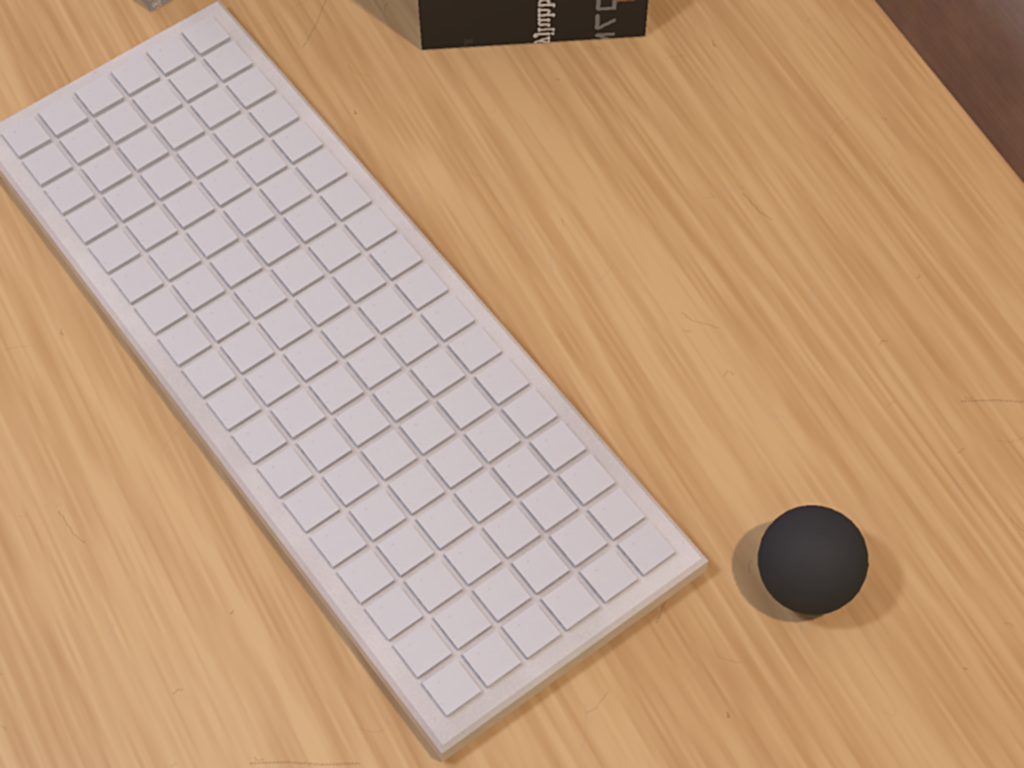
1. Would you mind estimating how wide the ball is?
Best guess: 1.6 inches.
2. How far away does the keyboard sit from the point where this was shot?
Its depth is about 30.5 inches.
